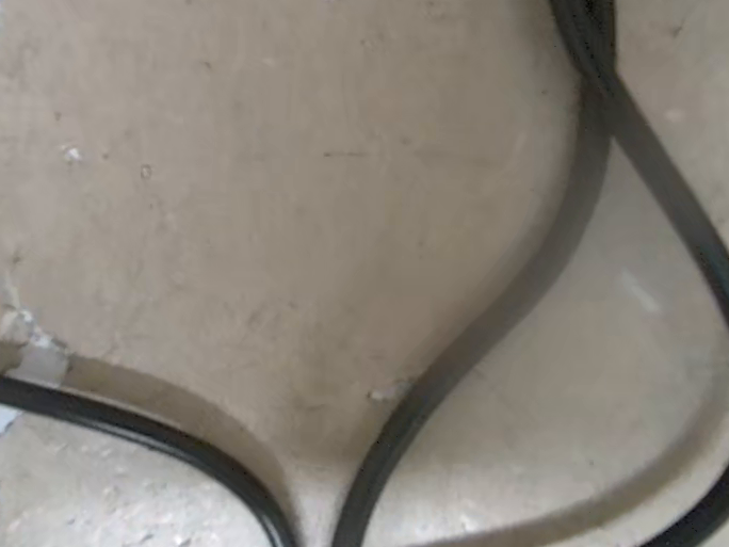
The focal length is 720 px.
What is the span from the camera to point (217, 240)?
119mm

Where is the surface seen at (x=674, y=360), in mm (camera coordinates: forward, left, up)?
(127, -51, -14)

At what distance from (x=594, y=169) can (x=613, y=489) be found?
5.2cm

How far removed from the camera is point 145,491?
125 mm

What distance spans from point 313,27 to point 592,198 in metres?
0.052

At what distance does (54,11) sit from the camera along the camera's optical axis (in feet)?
0.366

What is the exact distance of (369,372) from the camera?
12.4 centimetres

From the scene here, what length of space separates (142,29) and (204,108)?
1.5 cm

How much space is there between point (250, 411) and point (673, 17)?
0.091 m

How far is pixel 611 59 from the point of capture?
115mm

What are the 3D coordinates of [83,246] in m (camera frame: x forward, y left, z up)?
(0.117, 0.048, 0.004)

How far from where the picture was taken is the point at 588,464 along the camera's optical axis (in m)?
0.129

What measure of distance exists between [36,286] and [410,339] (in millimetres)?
65

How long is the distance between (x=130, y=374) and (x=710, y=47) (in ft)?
0.351

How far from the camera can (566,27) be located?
0.115m

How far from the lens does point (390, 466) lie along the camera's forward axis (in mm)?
124

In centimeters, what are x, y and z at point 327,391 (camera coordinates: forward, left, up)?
(12.4, 0.7, -1.9)

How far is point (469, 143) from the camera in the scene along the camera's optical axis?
12.0 centimetres
